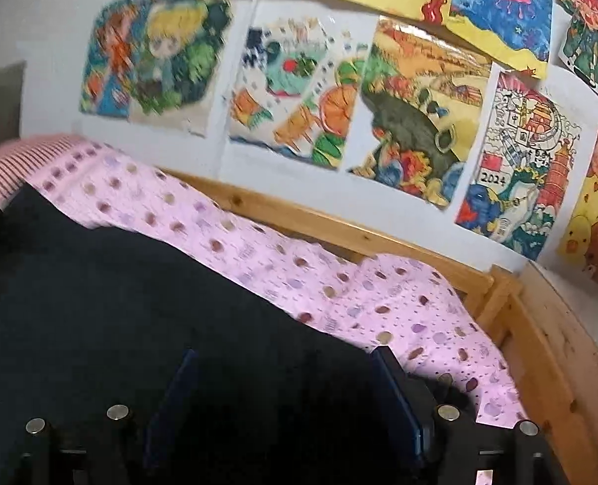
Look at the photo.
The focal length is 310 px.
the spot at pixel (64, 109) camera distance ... 72.2 cm.
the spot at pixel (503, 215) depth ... 57.8 cm.
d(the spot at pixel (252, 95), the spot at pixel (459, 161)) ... 46.1 cm.
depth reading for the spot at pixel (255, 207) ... 63.8 cm.
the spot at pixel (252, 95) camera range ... 61.3 cm.
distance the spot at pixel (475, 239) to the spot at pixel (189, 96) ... 73.7 cm.
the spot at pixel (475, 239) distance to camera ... 61.3 cm.
